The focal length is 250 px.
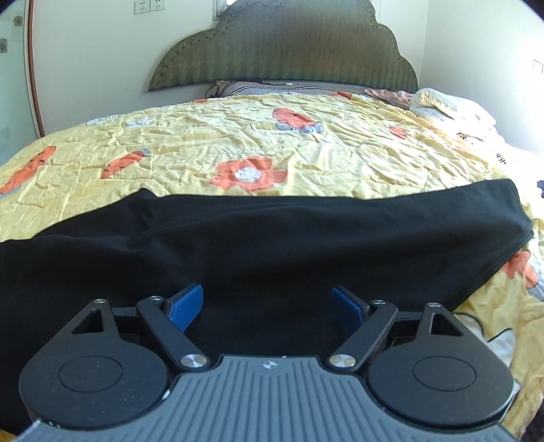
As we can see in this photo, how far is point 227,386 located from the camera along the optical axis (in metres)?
0.052

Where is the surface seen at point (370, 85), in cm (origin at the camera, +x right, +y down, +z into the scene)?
(76.2, -107.6, 159.1)

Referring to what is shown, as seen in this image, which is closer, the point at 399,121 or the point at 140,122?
the point at 140,122

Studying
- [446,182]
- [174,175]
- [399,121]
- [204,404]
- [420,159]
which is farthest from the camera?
[399,121]

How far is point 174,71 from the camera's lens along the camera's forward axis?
112.8 centimetres

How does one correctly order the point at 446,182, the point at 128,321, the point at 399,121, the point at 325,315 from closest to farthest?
the point at 128,321 < the point at 325,315 < the point at 446,182 < the point at 399,121

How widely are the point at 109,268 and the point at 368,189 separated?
286mm

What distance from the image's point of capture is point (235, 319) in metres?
0.136

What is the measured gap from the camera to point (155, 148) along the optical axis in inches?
14.67

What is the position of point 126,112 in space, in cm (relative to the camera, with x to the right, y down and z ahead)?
(-81.6, -65.9, 117.3)

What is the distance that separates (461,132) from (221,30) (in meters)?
1.298

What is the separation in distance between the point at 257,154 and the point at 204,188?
0.113 m

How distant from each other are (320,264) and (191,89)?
1429mm

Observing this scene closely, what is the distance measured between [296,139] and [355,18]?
161.1 cm

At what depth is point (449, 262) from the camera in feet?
0.577

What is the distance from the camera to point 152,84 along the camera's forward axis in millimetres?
1121

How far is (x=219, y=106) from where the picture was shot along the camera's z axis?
0.609 m

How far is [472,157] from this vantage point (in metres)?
0.427

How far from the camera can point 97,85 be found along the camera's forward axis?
1.002 metres

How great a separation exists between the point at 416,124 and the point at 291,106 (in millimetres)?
349

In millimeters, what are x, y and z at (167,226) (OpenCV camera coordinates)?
(-79, -2, 188)

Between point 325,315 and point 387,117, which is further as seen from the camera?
point 387,117

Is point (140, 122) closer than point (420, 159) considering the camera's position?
No
